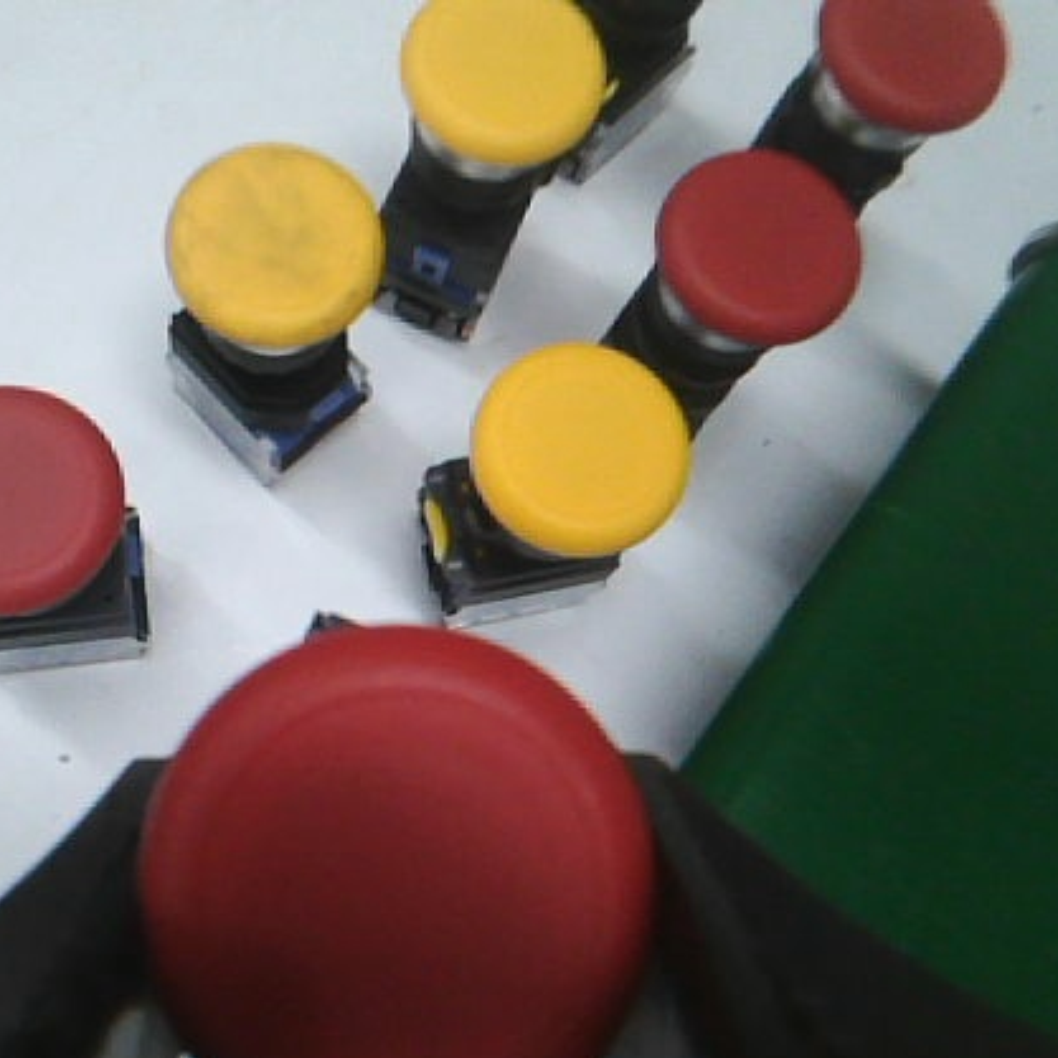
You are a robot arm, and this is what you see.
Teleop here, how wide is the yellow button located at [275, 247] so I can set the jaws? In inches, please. 1.5 inches wide.
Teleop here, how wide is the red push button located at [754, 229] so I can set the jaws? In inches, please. 1.5 inches wide.
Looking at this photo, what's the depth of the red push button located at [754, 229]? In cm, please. Somewhere near 22.9 centimetres.
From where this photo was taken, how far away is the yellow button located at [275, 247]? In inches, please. Its depth is about 8.6 inches.
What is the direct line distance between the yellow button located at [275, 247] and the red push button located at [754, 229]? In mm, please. I'd say 87 millimetres.
